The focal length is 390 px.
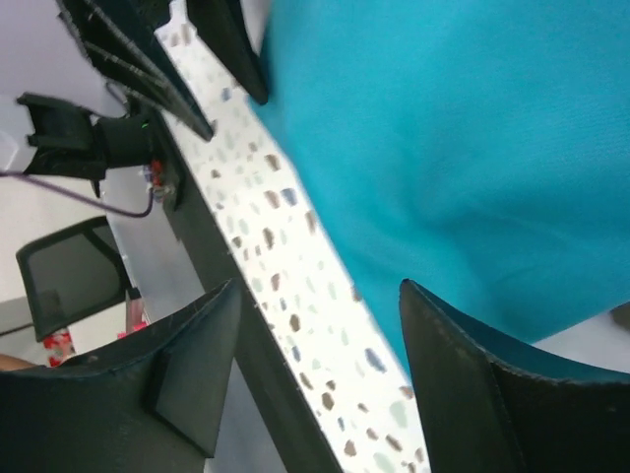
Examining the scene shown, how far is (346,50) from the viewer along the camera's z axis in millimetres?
176

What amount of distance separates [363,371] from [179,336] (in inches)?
8.13

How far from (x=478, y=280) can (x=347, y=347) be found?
0.484 ft

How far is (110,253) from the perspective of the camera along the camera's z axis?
1486 mm

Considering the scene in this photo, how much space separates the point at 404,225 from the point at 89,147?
405 millimetres

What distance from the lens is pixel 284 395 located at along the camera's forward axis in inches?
15.15

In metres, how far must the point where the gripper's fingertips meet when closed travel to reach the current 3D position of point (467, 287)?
0.063

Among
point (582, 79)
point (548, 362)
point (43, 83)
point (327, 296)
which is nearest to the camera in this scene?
point (548, 362)

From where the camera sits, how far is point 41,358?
2.252 metres

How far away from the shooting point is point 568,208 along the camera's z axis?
12.0cm

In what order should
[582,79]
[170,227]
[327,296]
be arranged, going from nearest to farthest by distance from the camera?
[582,79]
[327,296]
[170,227]

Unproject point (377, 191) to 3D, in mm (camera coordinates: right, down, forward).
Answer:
(26, -24, 185)

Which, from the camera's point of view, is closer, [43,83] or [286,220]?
[286,220]

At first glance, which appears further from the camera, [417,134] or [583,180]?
[417,134]

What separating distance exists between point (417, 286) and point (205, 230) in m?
0.363

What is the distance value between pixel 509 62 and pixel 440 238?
2.79 inches

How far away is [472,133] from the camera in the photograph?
0.458 feet

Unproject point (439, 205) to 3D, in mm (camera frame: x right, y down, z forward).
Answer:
(47, -15, 157)

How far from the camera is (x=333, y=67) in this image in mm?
185

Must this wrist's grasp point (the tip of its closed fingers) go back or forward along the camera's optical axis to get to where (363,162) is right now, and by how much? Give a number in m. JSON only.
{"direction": "forward", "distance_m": 0.036}

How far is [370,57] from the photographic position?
16.5 cm

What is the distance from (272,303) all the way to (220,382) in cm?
24.7

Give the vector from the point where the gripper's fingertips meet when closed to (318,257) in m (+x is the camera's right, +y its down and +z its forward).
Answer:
(-0.002, -0.007, 0.136)

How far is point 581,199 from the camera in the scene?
0.116 metres

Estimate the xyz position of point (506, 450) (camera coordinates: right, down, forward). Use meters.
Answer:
(0.032, 0.036, 0.067)

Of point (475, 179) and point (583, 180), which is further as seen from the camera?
point (475, 179)

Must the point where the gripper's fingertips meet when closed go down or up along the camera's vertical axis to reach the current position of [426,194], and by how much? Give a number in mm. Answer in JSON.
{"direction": "up", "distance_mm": 38}
